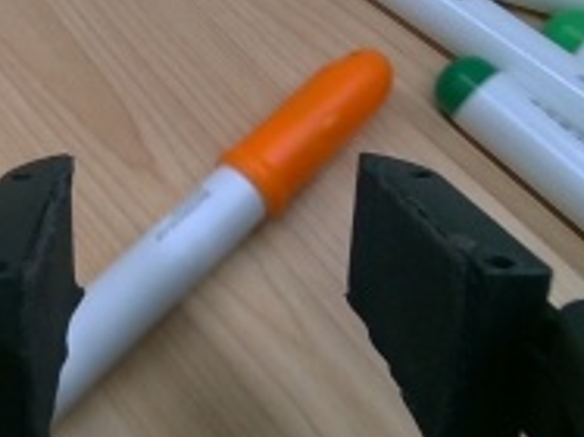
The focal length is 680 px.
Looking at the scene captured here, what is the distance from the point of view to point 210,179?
0.145 m

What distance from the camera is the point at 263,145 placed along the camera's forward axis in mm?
147

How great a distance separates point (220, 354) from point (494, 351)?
0.074 m

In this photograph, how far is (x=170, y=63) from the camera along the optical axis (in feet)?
0.549

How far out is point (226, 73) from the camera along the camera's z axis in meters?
0.169

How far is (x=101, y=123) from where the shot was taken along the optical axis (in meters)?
0.158

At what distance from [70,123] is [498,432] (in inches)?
4.56

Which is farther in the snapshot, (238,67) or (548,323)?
(238,67)

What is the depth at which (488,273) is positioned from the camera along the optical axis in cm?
7.5

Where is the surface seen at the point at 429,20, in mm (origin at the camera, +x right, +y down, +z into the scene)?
(33, -49, 172)

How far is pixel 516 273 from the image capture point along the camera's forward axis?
7.5 centimetres

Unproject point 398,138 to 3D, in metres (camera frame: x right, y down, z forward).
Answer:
(0.024, -0.019, 0.168)

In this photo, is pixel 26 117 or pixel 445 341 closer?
pixel 445 341

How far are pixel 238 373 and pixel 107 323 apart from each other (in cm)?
2.9

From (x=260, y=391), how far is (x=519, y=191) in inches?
2.95

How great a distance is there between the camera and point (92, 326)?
128 mm

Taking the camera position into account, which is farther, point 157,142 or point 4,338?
point 157,142
